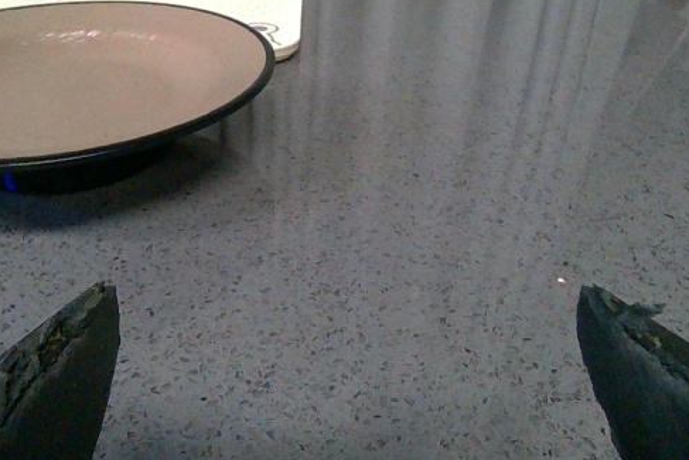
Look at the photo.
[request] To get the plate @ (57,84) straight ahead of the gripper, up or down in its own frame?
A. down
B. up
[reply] A. down
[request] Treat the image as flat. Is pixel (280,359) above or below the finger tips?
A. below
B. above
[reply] A. below
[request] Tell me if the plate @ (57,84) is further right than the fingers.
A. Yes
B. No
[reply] B. No
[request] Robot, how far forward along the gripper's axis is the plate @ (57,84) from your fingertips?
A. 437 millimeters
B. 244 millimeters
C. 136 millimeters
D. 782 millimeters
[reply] B. 244 millimeters
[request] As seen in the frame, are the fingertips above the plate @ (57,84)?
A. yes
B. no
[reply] B. no
